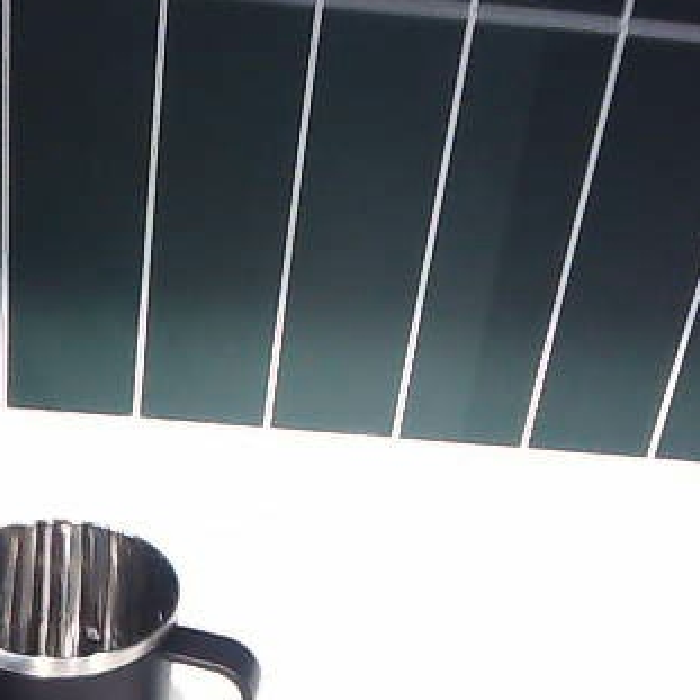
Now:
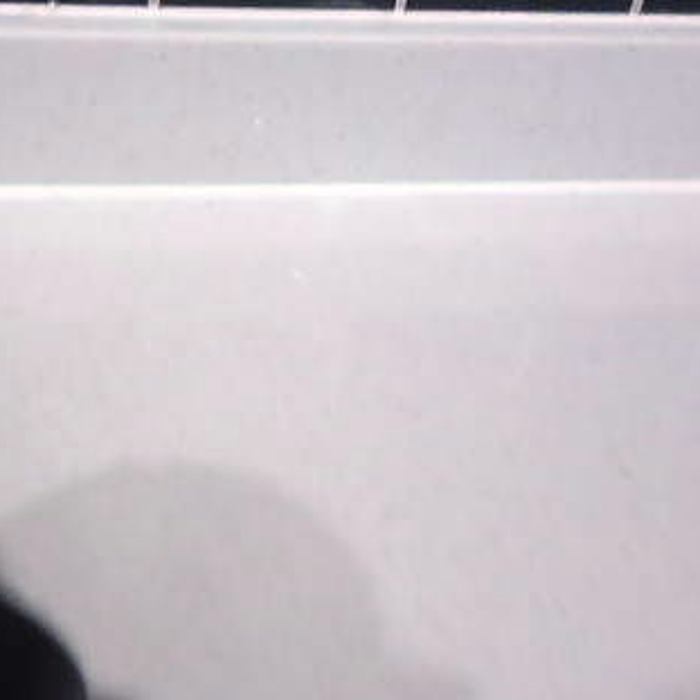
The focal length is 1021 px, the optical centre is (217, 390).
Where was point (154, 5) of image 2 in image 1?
[267, 427]
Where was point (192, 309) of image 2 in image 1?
[276, 585]
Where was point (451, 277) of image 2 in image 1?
[416, 581]
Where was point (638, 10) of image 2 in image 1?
[525, 446]
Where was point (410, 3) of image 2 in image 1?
[401, 435]
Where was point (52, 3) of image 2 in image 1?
[215, 422]
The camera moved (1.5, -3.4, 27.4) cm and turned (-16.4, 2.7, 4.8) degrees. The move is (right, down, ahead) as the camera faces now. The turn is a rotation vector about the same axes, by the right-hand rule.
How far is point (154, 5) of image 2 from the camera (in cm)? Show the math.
Same point in image 1: (267, 427)
Lens distortion: small
With the camera's turn undone = (267, 427) rotated by (16.4, -2.7, -4.8) degrees = (210, 127)
Shift in y = 127 − 5 = 122 px
Pixels from centre = 127 − 390 = -263 px
Depth = (focal length × move down − pixels from centre × move ahead) ÷ shift = (1021 × (-3.4) − (-263) × 27.4) ÷ 122 = (-3471.4 − (-7206.2)) ÷ 122 = 3734.8 ÷ 122 = 30.6 cm
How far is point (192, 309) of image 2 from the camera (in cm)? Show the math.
Same point in image 1: (276, 585)
Lens distortion: small
With the camera's turn undone = (276, 585) rotated by (16.4, -2.7, -4.8) degrees = (231, 287)
Shift in x = 231 − 192 = 39 px
Pixels from centre = 231 − 217 = 14 px
Depth = (focal length × move right − pixels from centre × move ahead) ÷ shift = (1021 × 1.5 − 14 × 27.4) ÷ 39 = (1531.5 − 383.6) ÷ 39 = 1147.9 ÷ 39 = 29.4 cm
